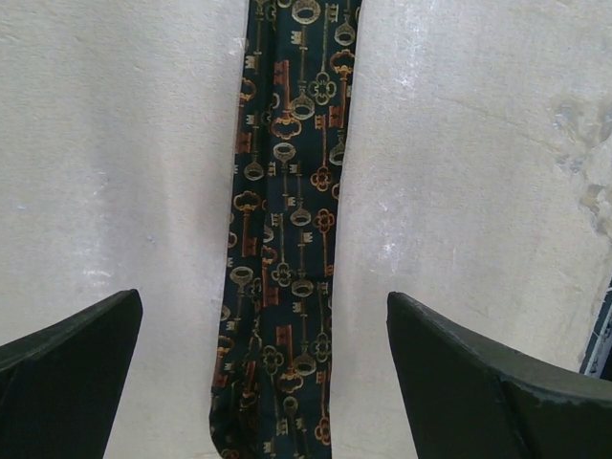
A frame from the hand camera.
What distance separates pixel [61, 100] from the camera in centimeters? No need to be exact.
17
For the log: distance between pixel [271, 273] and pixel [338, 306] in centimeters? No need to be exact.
4
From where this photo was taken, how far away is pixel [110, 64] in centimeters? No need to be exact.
16
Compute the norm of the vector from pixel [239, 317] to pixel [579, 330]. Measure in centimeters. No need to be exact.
19
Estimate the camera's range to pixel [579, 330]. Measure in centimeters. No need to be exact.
23
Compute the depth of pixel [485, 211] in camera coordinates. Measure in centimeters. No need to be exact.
21
